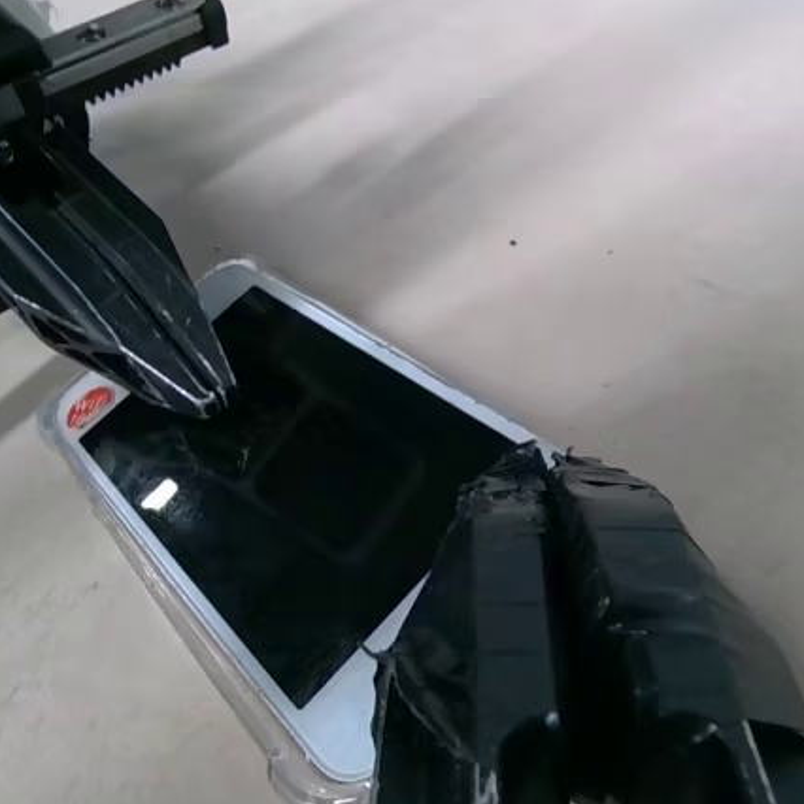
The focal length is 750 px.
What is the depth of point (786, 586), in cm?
10.8
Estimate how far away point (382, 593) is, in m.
0.115
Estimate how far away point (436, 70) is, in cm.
20.8
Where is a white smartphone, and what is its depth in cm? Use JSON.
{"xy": [282, 523], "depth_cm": 12.7}
